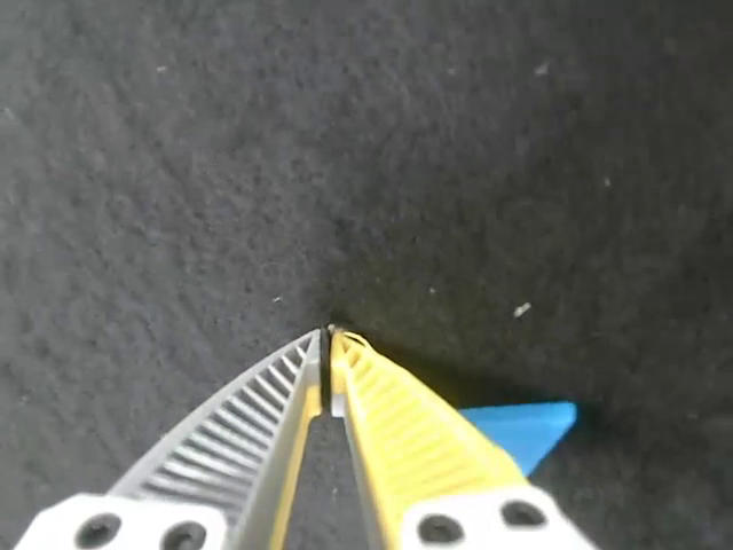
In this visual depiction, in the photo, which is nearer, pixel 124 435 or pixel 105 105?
pixel 105 105

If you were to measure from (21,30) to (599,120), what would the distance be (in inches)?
5.79

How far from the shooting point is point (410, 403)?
0.103 metres

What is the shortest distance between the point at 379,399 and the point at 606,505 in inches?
2.24

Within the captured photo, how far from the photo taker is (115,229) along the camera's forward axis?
0.143 meters

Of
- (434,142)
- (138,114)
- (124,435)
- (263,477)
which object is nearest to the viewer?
(263,477)

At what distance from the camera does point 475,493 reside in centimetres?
8.2

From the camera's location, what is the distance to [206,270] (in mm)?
136

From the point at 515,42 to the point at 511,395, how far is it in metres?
0.073

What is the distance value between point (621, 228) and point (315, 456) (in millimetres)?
93

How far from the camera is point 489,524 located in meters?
0.072

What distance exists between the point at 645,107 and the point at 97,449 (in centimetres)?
17.6

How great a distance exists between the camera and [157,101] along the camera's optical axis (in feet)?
0.424

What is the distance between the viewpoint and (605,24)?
0.093 meters

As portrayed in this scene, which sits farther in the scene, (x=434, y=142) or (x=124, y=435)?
(x=124, y=435)

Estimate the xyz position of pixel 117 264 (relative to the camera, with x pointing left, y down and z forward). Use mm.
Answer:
(66, -1, 146)

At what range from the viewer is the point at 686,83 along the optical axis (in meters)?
0.091

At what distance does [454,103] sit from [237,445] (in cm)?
7.7

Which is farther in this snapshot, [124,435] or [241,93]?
[124,435]

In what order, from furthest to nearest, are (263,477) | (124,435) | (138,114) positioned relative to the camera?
1. (124,435)
2. (138,114)
3. (263,477)

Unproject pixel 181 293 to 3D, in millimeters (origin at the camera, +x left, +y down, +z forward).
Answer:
(47, 7, 141)

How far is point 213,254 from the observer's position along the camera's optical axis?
0.440 feet

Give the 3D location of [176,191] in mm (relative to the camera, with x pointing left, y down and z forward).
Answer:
(45, -19, 133)
